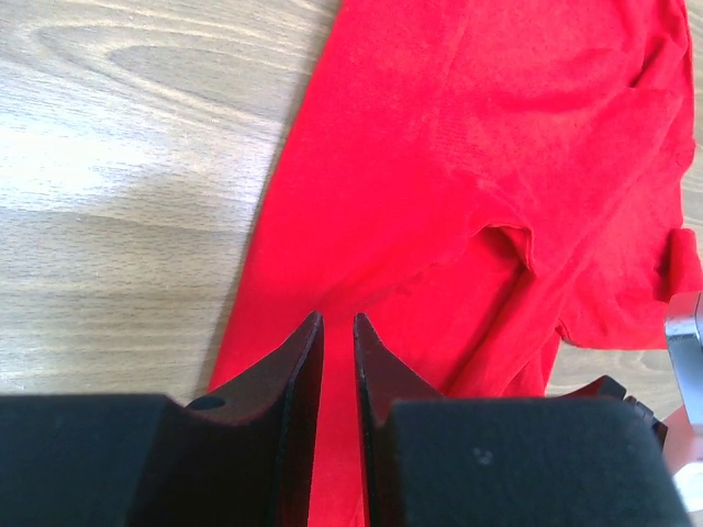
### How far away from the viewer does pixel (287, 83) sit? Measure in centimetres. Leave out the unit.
20.4

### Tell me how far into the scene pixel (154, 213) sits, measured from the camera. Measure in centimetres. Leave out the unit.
18.6

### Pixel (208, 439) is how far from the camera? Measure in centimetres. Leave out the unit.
4.4

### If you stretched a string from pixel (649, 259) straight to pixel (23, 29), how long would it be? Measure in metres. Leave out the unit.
0.428

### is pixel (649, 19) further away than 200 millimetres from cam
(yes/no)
yes

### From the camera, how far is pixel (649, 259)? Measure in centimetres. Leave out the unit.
35.7

